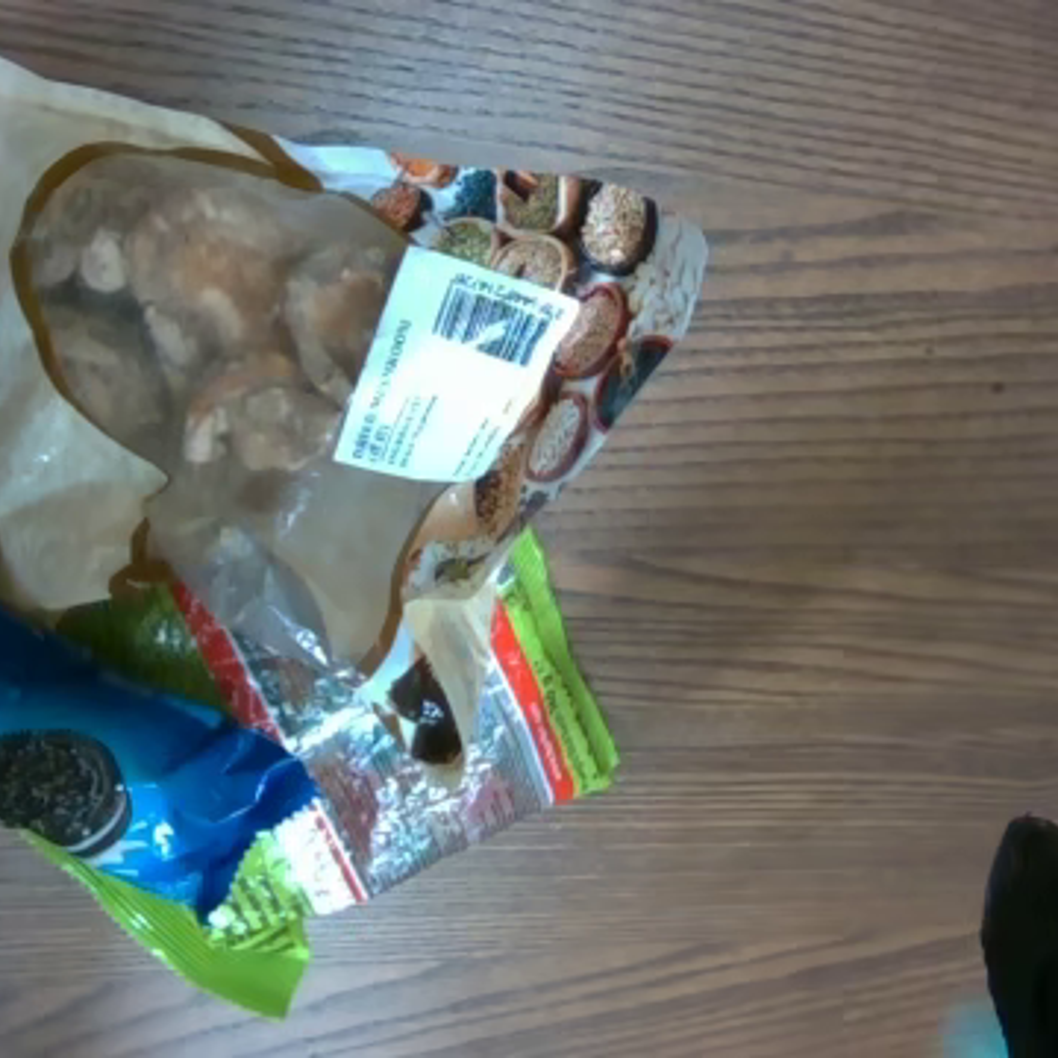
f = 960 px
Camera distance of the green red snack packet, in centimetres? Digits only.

30.1

